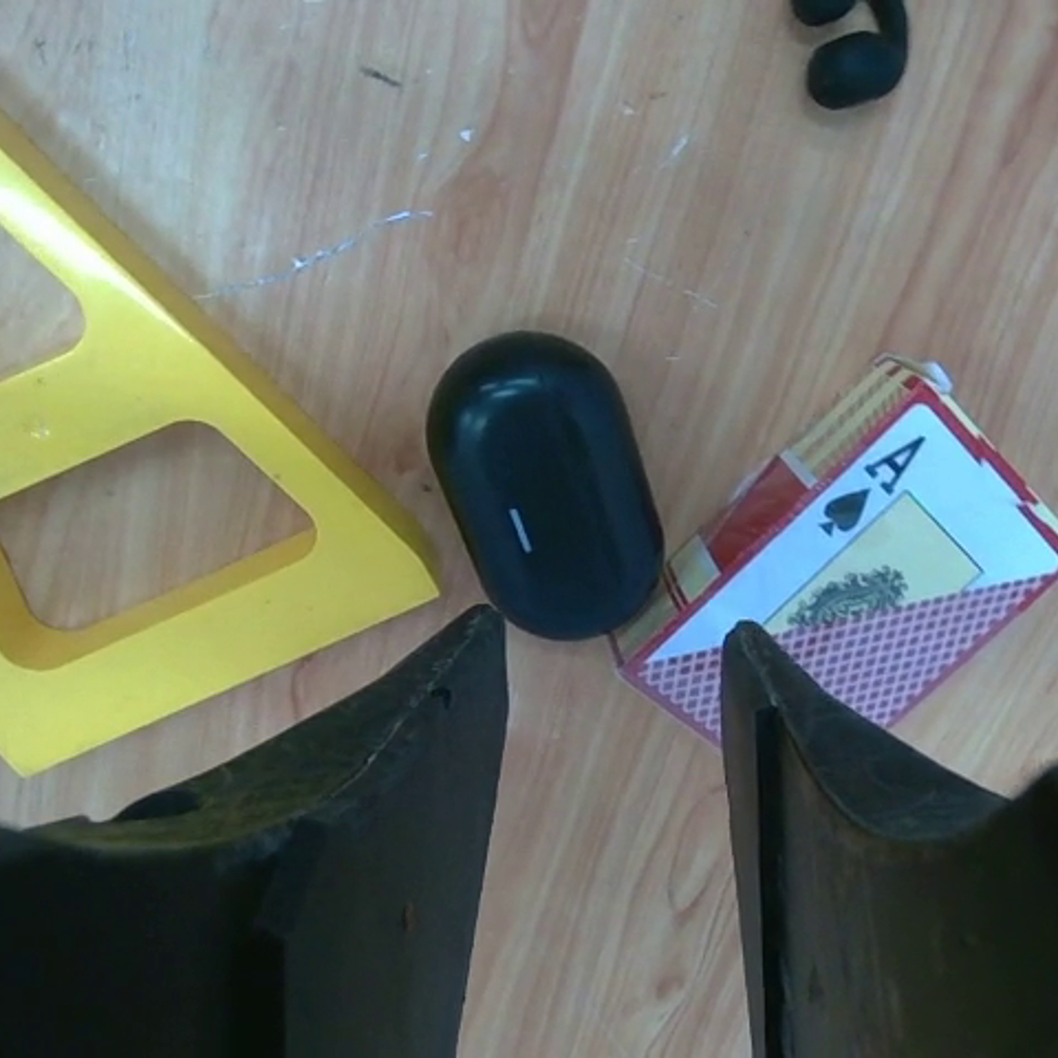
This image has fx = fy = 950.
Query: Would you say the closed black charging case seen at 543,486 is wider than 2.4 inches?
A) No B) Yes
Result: A
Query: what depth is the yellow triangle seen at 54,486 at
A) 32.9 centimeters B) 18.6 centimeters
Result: B
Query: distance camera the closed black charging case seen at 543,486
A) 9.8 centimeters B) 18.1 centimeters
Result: B
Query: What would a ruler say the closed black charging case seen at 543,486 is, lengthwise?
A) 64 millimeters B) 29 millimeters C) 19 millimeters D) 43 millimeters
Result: A
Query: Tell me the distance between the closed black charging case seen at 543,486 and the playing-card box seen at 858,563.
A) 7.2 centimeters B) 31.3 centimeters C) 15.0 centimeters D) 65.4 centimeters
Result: A
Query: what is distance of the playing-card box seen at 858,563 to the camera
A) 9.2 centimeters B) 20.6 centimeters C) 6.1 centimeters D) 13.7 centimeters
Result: B
